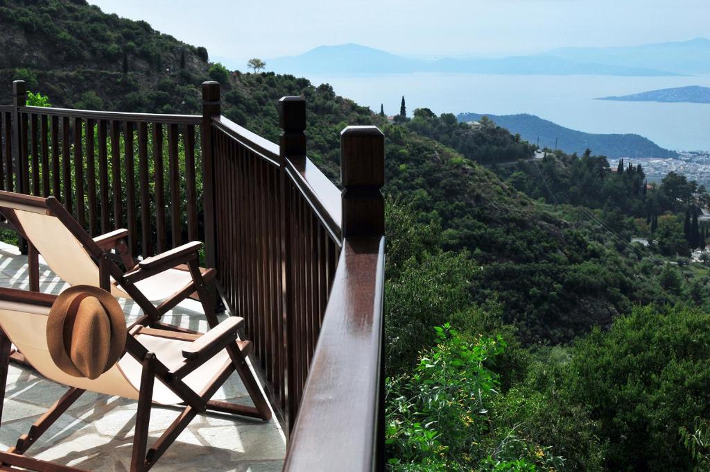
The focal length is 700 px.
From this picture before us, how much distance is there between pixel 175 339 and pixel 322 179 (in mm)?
1038

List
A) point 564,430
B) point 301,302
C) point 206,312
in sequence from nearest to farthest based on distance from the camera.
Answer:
point 301,302 < point 206,312 < point 564,430

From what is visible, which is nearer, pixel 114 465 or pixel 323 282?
pixel 323 282

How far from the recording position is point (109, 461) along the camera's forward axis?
7.01 feet

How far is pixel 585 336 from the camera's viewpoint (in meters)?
28.2

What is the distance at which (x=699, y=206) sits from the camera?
5947cm

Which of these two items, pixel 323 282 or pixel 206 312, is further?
pixel 206 312

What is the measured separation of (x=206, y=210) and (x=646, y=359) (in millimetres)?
21655

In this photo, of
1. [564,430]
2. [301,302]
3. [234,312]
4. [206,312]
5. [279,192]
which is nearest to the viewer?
[301,302]

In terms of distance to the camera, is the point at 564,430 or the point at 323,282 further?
the point at 564,430

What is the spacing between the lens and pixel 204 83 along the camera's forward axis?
11.4 ft

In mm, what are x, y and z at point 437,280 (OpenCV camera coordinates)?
(1920, 1037, 16297)

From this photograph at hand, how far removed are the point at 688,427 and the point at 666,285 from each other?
87.8 feet

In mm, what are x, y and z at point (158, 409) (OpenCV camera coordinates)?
(-703, 618, 2514)

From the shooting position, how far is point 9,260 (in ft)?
14.7

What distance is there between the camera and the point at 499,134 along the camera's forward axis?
60.0 meters

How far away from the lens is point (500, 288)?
35844mm

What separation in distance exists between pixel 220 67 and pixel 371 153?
45840mm

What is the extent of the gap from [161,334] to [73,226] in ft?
1.77

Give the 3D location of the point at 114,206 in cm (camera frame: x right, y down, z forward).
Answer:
(-131, -16, 383)

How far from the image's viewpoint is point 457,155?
4438cm

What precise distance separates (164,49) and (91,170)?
45.0 metres

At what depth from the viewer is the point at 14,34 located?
40.1 m
